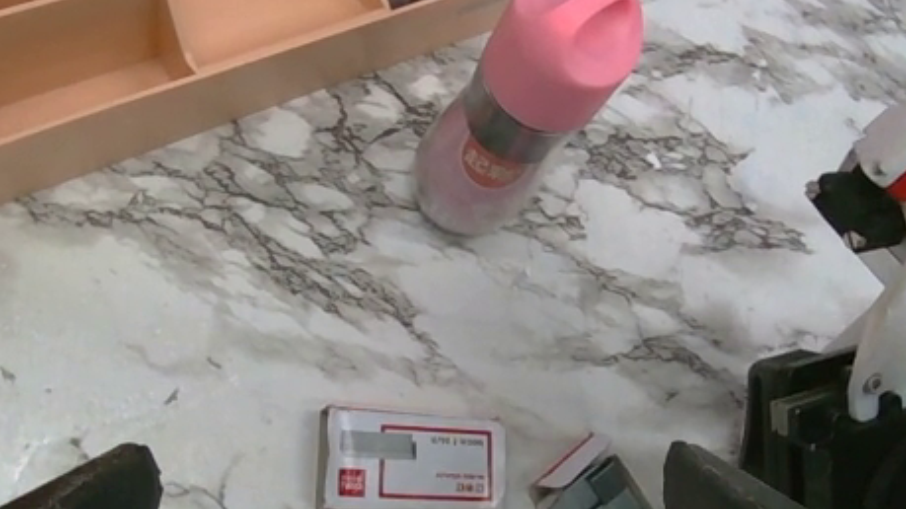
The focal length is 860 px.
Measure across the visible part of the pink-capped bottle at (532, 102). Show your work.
Actual span ≈ 3.7 cm
Endpoints: (479, 67), (576, 131)
Span in pixels = sqrt((576 - 479)^2 + (131 - 67)^2) = 116 px
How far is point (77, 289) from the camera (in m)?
0.310
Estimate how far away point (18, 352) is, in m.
0.298
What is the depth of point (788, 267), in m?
0.411
